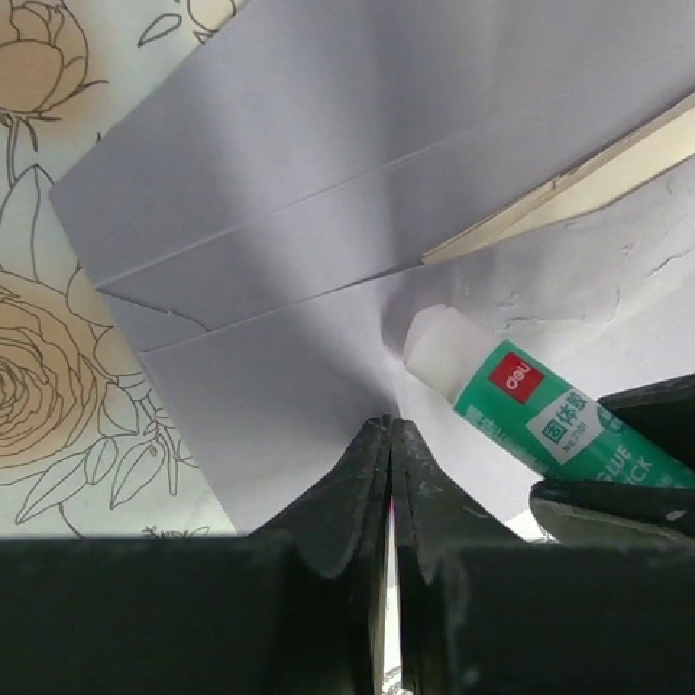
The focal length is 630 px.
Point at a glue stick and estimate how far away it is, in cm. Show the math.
Location: (537, 411)
Opposite edges: (521, 463), (575, 386)
Size in pixels = sqrt((575 - 521)**2 + (463 - 386)**2) = 94 px
True size ~ 1.9 cm
Depth = focal length * true size / size in pixels = 630 * 1.9 / 94 = 12.7 cm
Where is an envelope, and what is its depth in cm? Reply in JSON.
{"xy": [261, 217], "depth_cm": 12.0}
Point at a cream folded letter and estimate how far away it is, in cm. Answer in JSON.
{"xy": [652, 139], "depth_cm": 15.1}
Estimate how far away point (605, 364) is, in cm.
17.4
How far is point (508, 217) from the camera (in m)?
0.14
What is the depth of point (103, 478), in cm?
12.8
